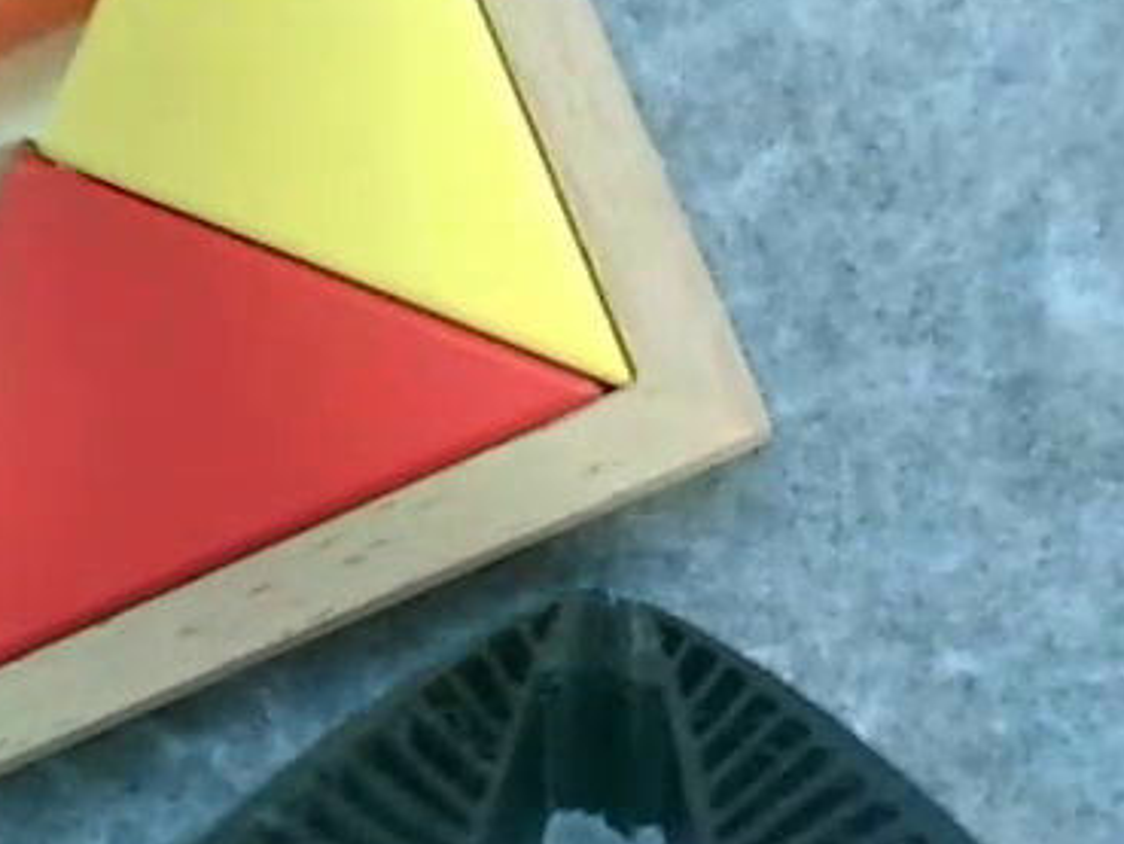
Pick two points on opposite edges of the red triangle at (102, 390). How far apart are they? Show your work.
Physical size ≈ 4.7 cm
Endpoints: (8, 177), (187, 581)
Size in pixels = √((187 - 8)² + (581 - 177)²) = 442 px
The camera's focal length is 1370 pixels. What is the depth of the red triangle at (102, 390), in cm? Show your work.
Depth = focal length · physical size / size in pixels = 1370 · 4.7 / 442 = 14.6 cm
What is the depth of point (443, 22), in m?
0.139
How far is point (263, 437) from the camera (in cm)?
13.6
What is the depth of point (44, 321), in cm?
14.1
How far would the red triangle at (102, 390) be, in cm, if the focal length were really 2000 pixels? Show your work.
Depth = focal length · physical size / size in pixels = 2000 · 4.7 / 442 = 21.3 cm
